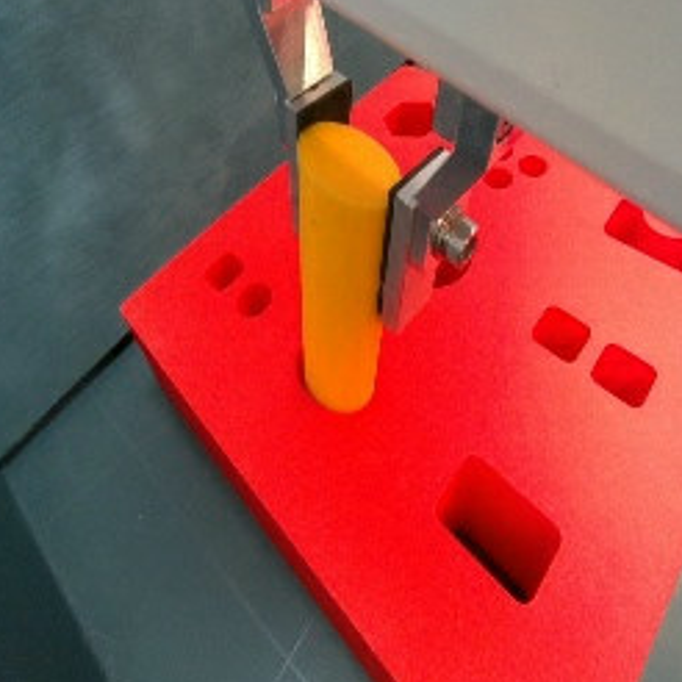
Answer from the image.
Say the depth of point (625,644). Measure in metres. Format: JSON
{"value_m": 0.123}
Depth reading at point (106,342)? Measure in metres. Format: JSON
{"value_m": 0.264}
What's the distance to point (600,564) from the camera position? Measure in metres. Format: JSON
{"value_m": 0.134}
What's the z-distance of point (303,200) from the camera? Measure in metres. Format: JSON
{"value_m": 0.124}
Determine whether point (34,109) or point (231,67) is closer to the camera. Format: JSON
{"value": "point (34,109)"}
